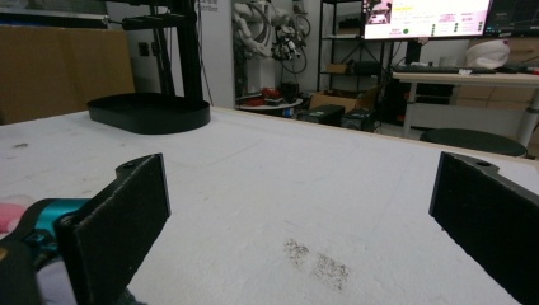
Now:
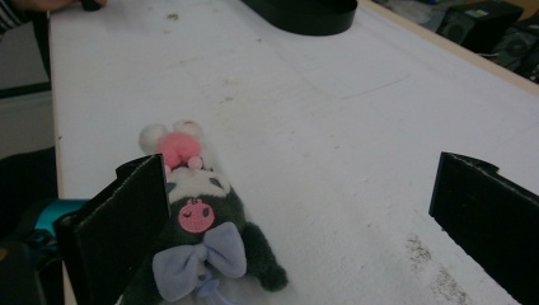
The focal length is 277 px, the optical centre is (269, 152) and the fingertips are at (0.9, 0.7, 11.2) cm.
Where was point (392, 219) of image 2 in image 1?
[267, 234]
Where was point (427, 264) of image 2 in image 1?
[306, 257]
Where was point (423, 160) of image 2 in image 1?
[285, 186]
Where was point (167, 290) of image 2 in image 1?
out of view
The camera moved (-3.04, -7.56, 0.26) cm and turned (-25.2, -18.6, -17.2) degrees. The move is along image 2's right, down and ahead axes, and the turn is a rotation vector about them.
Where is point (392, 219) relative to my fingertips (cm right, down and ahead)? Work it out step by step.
Same point in image 1: (267, 234)
Lens distortion: small
Without the rotation = (267, 234) rotated by (25.2, 18.6, 17.2) degrees = (352, 121)
Shift in y = 121 - 219 = -98 px
Pixels from centre = 121 - 152 = -31 px
Depth = (focal length · move down - pixels from centre · move ahead) / shift = (277 · (-7.56) - (-31) · 0.26) / (-98) = (-2094.12 - (-8.06)) / (-98) = -2086.06 / (-98) = 21.3 cm
Right of the camera = (x - centre x) · depth / focal length = (392 - 269) · 21.3 / 277 = 9.5 cm
Down from the camera = (y - centre y) · depth / focal length = (219 - 152) · 21.3 / 277 = 5.2 cm
Offset = (right, down, depth) - fingertips = (9.5, 5.2, 21.3) - (0.9, 0.7, 11.2) = (8.6, 4.5, 10.1) cm
Would the fingertips close on that exact spot? no
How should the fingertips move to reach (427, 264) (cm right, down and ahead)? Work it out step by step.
Same point in image 1: (306, 257)
Lens distortion: small
Without the rotation = (306, 257) rotated by (25.2, 18.6, 17.2) degrees = (382, 155)
Shift in y = 155 - 264 = -109 px
Pixels from centre = 155 - 152 = 3 px
Depth = (focal length · move down - pixels from centre · move ahead) / shift = (277 · (-7.56) - 3 · 0.26) / (-109) = (-2094.12 - 0.78) / (-109) = -2094.9 / (-109) = 19.2 cm
Right of the camera ≈ 11.1 cm
Down from the camera ≈ 7.9 cm
Offset = (right, down, depth) - fingertips = (11.1, 7.9, 19.2) - (0.9, 0.7, 11.2) = (10.2, 7.2, 8.0) cm
Would the fingertips close on that exact spot? no
